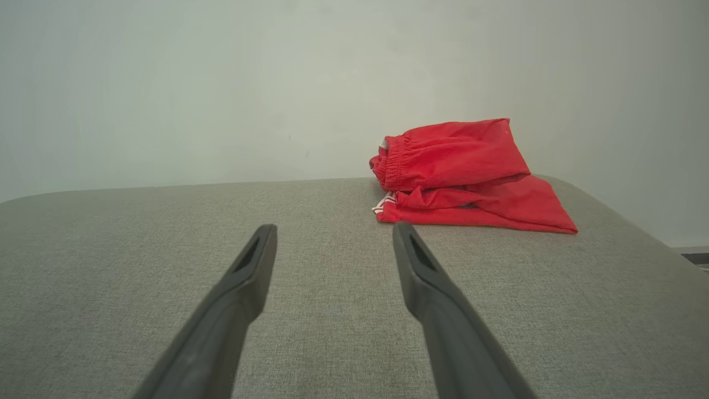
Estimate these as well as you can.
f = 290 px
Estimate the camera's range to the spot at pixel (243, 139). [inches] Somewhere near 19.8 in.
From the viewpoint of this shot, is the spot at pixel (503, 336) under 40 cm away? yes
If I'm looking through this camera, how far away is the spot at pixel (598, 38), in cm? Estimated at 46.3 cm.
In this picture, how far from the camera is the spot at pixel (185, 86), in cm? 46.2 cm or so.
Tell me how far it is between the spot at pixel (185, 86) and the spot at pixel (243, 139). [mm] approx 121 mm
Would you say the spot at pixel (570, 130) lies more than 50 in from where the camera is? no
